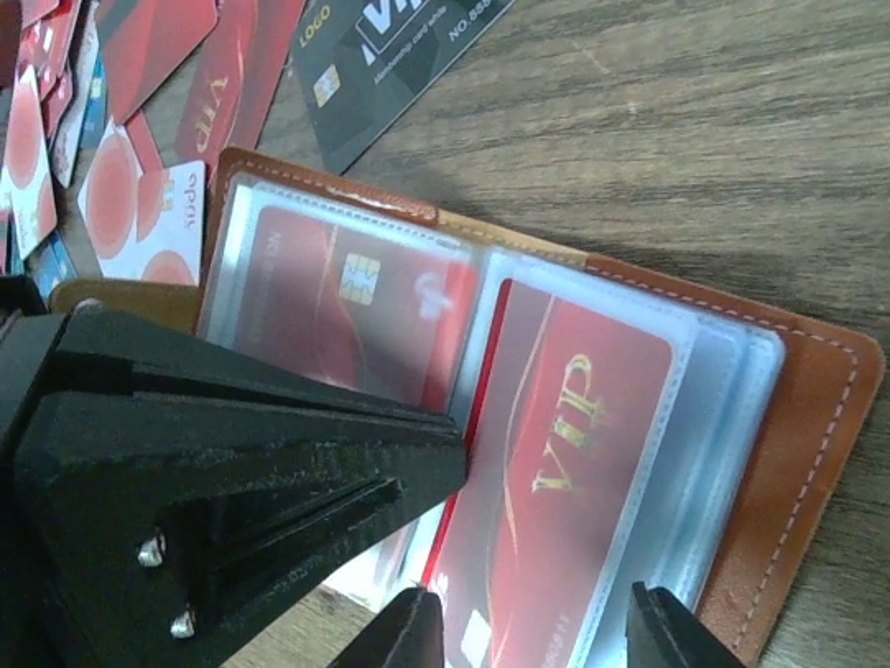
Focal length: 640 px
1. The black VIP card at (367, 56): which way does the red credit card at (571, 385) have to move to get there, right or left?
left
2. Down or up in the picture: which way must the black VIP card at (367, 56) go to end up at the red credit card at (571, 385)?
down
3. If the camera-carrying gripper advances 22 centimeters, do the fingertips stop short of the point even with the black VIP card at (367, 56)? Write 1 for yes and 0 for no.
0
